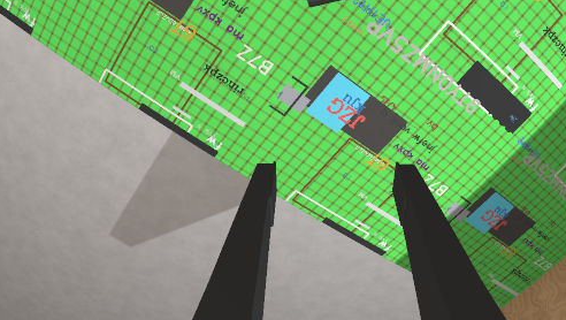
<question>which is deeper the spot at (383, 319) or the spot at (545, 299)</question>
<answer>the spot at (383, 319)</answer>
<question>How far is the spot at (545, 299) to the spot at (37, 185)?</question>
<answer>1.618 m</answer>
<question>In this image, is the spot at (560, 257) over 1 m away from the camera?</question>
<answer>no</answer>
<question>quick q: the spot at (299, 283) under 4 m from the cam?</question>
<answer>yes</answer>
